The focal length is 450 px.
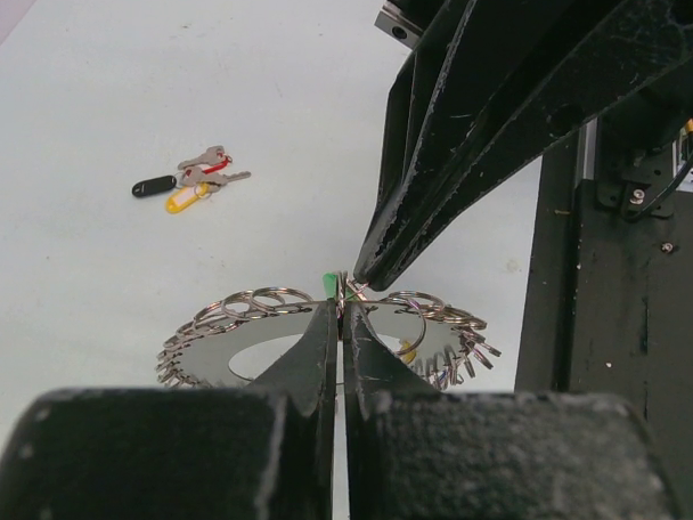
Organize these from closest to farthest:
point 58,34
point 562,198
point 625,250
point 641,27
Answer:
1. point 641,27
2. point 625,250
3. point 562,198
4. point 58,34

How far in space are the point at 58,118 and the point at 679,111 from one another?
0.649 meters

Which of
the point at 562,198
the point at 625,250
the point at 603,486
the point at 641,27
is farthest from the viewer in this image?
the point at 562,198

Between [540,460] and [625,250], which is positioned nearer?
[540,460]

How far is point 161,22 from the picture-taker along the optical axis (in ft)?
1.920

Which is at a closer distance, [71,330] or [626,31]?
[626,31]

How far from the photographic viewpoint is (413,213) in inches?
5.62

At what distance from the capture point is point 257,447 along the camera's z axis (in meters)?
0.033

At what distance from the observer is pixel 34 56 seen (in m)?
0.567

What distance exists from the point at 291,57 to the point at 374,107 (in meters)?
0.132

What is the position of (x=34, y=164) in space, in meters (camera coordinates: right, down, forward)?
(-0.352, -0.108, 0.497)

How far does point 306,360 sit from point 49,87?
621mm

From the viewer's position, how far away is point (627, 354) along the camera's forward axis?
1.227ft

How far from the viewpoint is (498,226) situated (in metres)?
0.436

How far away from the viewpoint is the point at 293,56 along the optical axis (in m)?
0.545

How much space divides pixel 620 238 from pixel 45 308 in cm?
55.4

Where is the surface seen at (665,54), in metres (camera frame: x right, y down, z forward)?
(0.070, -0.045, 0.096)

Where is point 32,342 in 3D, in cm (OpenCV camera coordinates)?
(-29.3, 7.7, 41.1)

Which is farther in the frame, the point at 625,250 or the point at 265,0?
the point at 265,0

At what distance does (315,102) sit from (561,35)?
43.9cm

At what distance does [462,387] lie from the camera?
1.230 feet

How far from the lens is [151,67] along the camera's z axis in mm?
551

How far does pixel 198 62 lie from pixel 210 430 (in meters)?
0.604
